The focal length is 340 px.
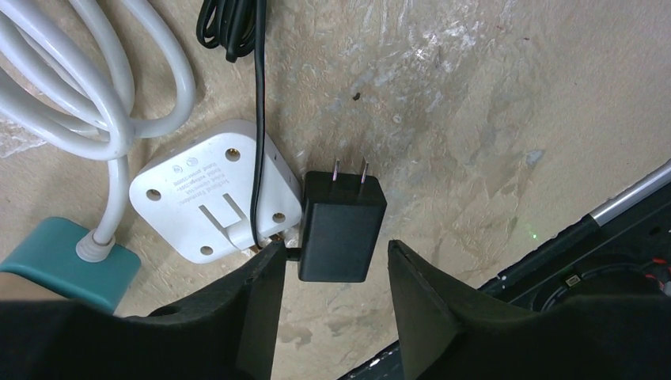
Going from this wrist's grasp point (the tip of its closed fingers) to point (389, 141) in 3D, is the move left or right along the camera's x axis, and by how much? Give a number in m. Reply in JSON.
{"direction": "right", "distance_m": 0.024}

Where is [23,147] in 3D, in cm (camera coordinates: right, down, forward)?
(-13.4, -2.0, 14.3)

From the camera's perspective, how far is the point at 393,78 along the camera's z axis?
144 mm

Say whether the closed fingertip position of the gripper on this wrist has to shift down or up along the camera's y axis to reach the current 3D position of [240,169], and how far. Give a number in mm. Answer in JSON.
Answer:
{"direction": "up", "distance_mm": 37}

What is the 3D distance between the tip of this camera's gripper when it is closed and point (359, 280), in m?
0.03

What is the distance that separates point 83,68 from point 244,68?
0.177 ft

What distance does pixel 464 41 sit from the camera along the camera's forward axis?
5.45 inches

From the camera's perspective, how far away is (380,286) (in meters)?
0.21

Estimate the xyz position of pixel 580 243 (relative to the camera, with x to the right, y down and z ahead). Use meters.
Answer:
(0.146, 0.030, 0.208)

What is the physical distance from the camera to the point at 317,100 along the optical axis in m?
0.14

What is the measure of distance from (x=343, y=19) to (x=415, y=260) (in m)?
0.09

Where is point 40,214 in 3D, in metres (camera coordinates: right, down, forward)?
(-0.143, 0.009, 0.161)

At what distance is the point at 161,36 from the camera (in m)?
0.12

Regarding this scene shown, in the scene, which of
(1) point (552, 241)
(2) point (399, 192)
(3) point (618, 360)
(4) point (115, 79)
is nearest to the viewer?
(3) point (618, 360)

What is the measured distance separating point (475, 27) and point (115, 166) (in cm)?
15.5

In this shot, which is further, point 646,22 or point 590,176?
point 590,176

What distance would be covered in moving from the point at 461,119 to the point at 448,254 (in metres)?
0.09

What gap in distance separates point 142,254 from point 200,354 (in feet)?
0.49

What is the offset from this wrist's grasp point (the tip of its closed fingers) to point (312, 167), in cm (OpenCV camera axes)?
(-1.2, -3.9, 1.4)

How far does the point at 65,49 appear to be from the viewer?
3.73 inches

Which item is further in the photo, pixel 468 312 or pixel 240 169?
pixel 240 169

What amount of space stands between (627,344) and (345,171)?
0.14 meters

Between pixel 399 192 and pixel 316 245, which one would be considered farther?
pixel 399 192

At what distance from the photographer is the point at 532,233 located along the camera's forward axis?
0.663ft

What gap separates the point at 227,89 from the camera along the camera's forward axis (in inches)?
5.46

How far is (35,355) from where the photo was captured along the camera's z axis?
31 millimetres

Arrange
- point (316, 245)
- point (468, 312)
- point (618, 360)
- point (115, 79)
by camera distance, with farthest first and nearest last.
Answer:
point (316, 245)
point (115, 79)
point (468, 312)
point (618, 360)
